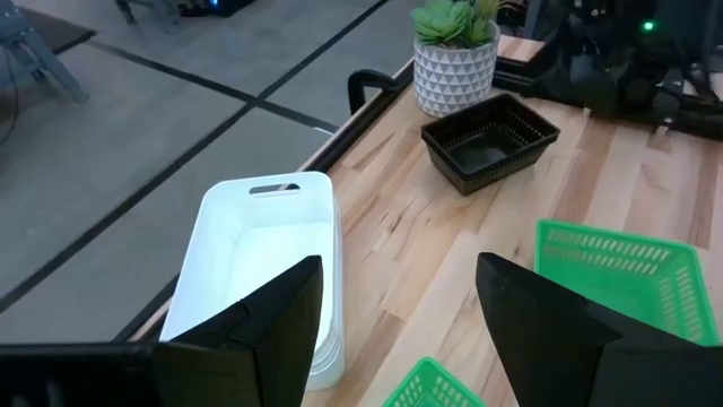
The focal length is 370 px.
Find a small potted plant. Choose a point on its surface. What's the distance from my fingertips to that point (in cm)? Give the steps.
Where the fingertips would meet: pixel (399, 271), depth: about 11.0 cm
Small potted plant: pixel (458, 29), depth: about 53.9 cm
Forward = object depth - fingertip depth = 53.9 - 11.0 = 42.9 cm
Right of the fingertips: about 12.7 cm
Down from the fingertips: about -28.2 cm
Straight-line distance = sqrt(forward^2 + right^2 + down^2) = sqrt(42.9^2 + 12.7^2 + (-28.2)^2) = 52.9 cm
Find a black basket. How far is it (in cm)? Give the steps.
Position in the image: (493, 137)
Opposite edges: (435, 165), (541, 117)
Span in the image = sqrt((541 - 435)^2 + (165 - 117)^2) = 116 px
Physical span: about 16.5 cm
Depth = focal length * physical span / span in the image = 370 * 16.5 / 116 = 52.6 cm
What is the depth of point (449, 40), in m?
0.550
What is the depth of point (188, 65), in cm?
268.9
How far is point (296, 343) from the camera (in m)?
0.080
